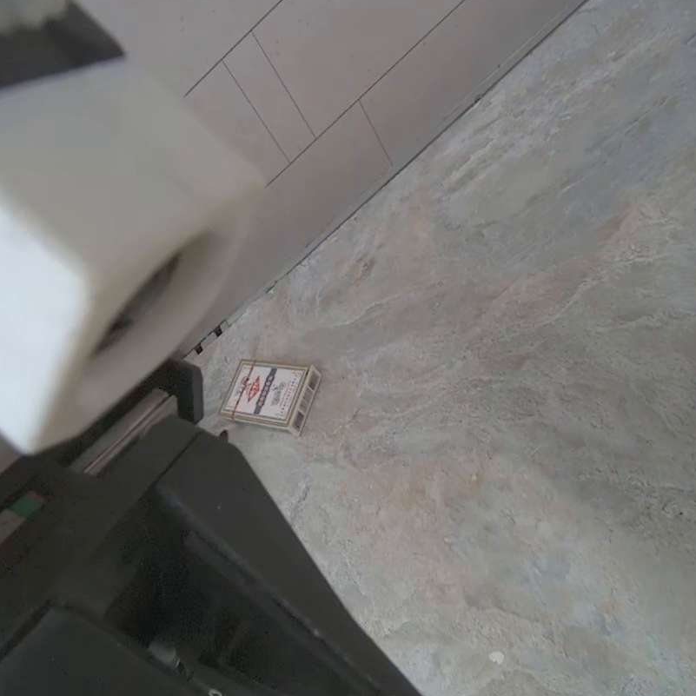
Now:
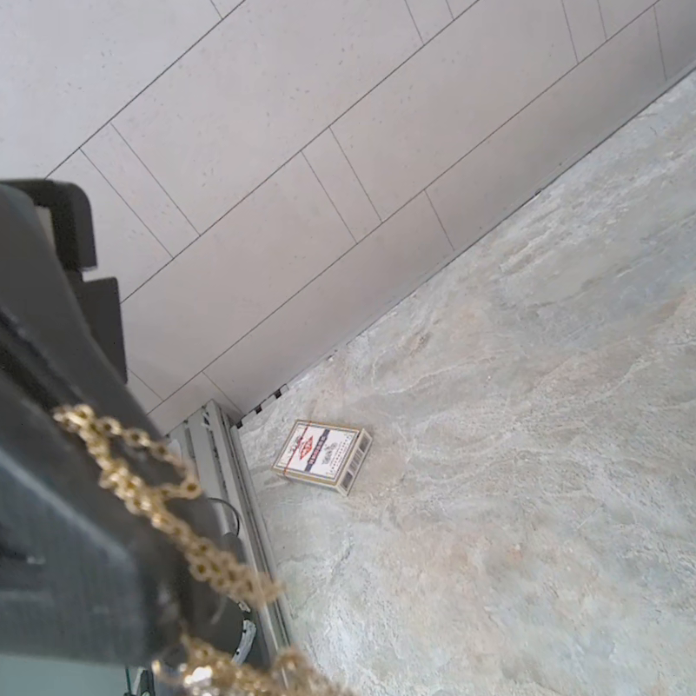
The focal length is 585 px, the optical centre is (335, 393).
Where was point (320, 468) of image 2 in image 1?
[269, 410]
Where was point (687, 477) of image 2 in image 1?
[635, 397]
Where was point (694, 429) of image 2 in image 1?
[641, 348]
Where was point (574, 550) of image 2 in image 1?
[529, 476]
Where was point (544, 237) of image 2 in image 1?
[486, 150]
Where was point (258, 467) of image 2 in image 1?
[205, 411]
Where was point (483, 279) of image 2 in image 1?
[425, 198]
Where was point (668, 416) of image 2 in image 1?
[615, 336]
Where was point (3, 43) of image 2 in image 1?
out of view
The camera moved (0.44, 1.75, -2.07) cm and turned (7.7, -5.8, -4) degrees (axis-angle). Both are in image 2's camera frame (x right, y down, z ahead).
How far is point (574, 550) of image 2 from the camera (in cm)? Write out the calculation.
Match in image 1: (529, 476)
Lens distortion: small, but non-square pixels can throw off triangulation
Depth: about 40.5 cm
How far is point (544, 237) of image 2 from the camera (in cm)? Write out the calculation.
Match in image 1: (486, 150)
Lens distortion: small, but non-square pixels can throw off triangulation
Depth: about 60.3 cm
